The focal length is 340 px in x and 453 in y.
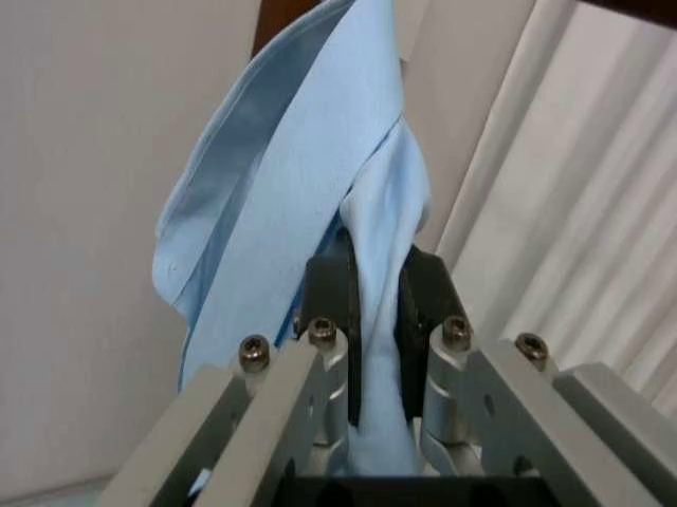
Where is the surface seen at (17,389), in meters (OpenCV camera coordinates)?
(-0.372, 0.117, 0.396)

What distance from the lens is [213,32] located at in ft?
1.13

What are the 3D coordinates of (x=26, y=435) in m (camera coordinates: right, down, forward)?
(-0.386, 0.169, 0.425)

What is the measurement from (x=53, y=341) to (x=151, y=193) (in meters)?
0.18

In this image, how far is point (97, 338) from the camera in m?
0.41

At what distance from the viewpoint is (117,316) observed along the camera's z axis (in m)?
0.41

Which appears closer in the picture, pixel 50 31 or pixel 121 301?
pixel 50 31

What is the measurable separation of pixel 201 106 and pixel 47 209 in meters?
0.17

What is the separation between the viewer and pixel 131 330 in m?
0.43

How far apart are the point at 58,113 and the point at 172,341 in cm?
24.5

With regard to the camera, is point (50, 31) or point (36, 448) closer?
point (50, 31)

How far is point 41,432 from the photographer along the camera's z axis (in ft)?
1.42

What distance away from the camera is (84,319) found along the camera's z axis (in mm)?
398

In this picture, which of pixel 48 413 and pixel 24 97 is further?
pixel 48 413

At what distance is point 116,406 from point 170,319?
0.12m

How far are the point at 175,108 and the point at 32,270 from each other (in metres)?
0.20

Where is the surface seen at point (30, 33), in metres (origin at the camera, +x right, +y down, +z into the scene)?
(-0.251, -0.138, 0.279)

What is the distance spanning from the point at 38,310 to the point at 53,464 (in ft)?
0.65

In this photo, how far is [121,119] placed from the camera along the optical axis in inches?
13.06

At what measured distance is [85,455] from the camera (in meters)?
0.48

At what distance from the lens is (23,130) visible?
301 mm
